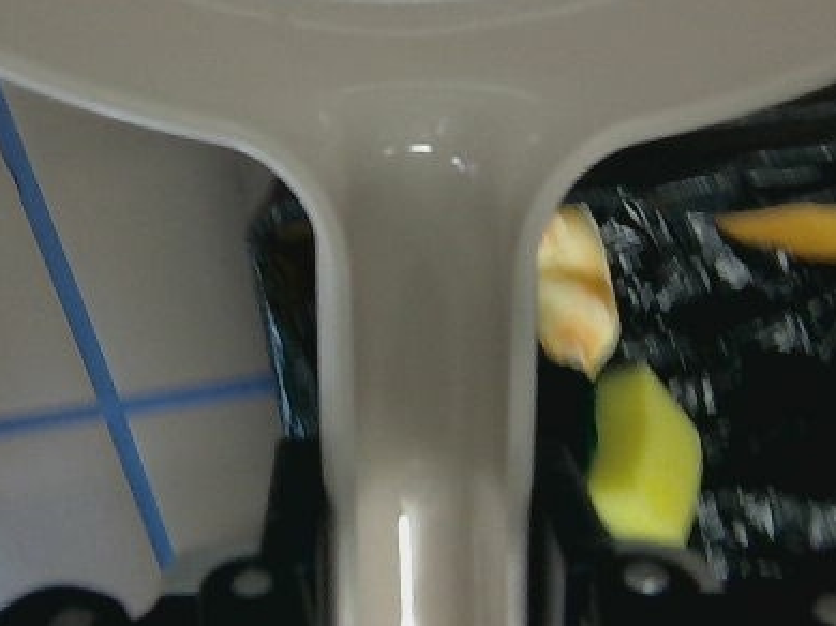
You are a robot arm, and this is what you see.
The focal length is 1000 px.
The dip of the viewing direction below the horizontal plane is 56°.
